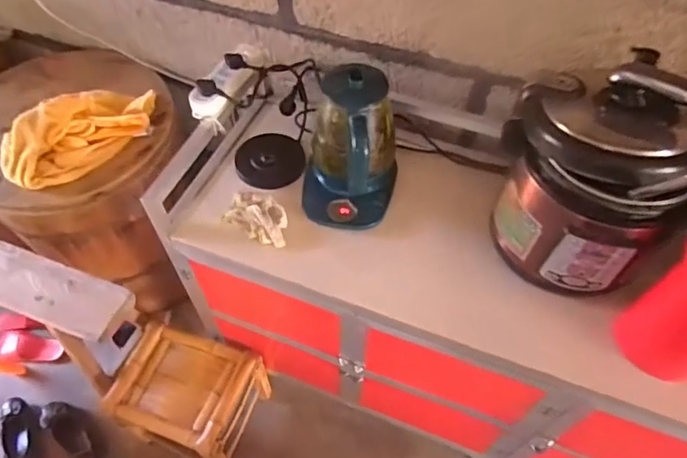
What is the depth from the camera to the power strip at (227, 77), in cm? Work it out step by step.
Edge pixels: (260, 49), (193, 117)
Physical span across the line of sight ~ 19.0 cm
Span in pixels = sqrt((260 - 193)**2 + (117 - 49)**2) = 95 px
Focal length ~ 500 px
Depth = focal length * physical span / span in pixels = 500 * 19.0 / 95 = 100.0 cm
